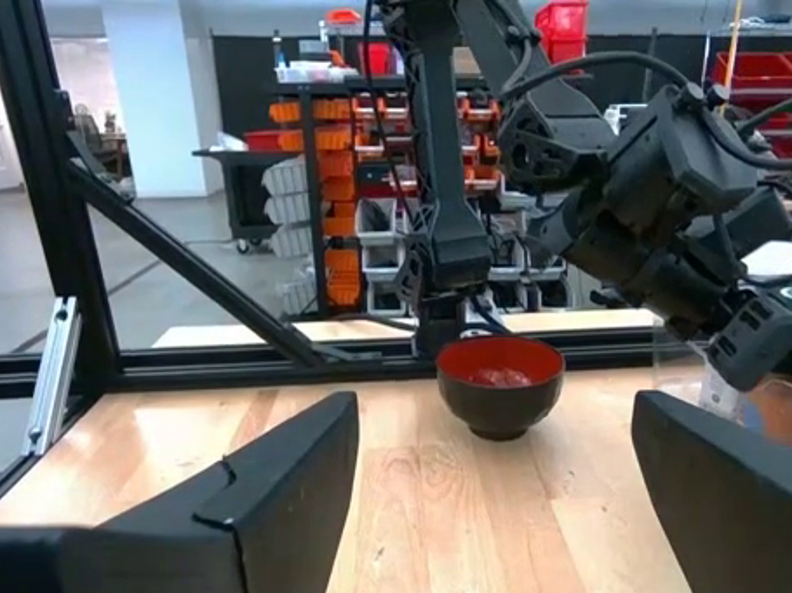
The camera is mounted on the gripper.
estimated width of the bowl seen at <500, 371> (metres) = 0.10
depth at the bowl seen at <500, 371> (metres) = 0.54
